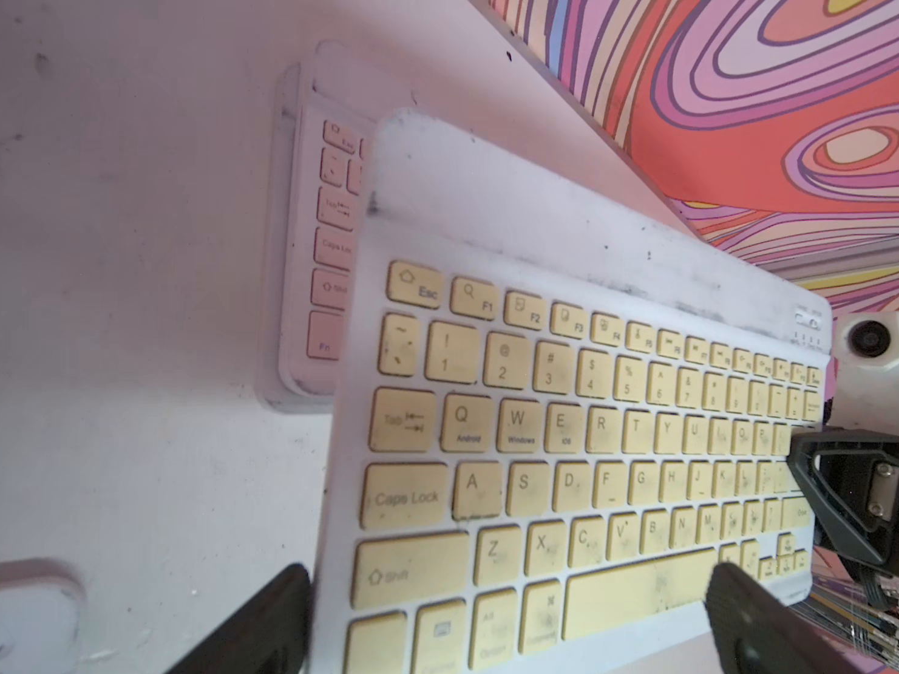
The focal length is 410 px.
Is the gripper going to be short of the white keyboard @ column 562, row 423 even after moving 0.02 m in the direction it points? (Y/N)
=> Y
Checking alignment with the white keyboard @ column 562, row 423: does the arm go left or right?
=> Right
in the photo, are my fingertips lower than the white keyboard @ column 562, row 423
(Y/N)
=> Y
